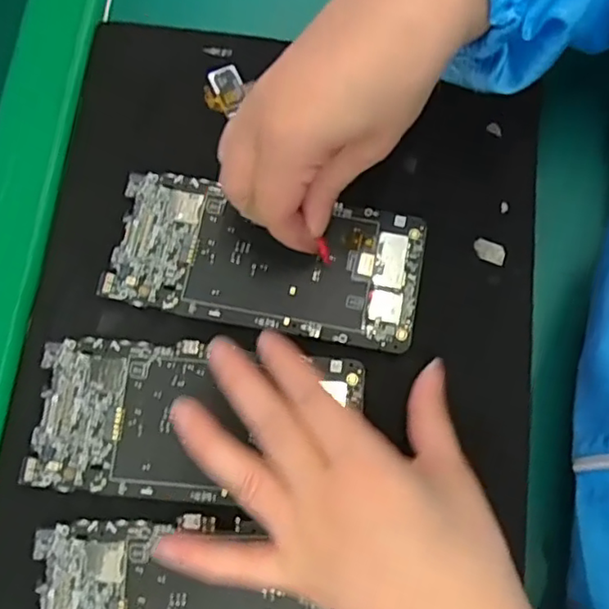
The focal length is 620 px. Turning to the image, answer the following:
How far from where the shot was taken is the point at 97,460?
293mm

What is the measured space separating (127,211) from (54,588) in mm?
183

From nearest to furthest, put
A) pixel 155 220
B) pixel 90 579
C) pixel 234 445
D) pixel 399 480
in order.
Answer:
pixel 399 480, pixel 234 445, pixel 90 579, pixel 155 220

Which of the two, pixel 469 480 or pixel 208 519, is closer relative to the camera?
pixel 469 480

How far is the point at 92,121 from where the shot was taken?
0.340 m

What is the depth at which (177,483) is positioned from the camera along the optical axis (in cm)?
29.0

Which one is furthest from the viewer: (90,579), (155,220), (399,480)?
(155,220)

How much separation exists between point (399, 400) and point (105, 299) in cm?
15.6

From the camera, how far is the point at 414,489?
9.08 inches

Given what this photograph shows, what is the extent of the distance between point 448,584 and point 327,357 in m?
0.119

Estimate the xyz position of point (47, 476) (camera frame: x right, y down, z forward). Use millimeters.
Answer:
(-120, 81, 290)

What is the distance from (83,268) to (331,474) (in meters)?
0.170

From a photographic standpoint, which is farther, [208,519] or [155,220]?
[155,220]

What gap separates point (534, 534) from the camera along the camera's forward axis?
0.308m

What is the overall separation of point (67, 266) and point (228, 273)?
3.31 inches

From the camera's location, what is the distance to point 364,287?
12.30 inches

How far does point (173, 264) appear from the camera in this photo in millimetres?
316

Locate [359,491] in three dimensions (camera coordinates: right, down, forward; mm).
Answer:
(20, 69, 228)

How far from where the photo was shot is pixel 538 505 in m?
0.315

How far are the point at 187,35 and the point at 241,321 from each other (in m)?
0.173

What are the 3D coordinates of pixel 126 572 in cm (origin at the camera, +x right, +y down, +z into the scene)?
(-8.1, 12.2, 28.1)

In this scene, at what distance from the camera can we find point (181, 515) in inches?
11.33

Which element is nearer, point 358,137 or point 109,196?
point 358,137
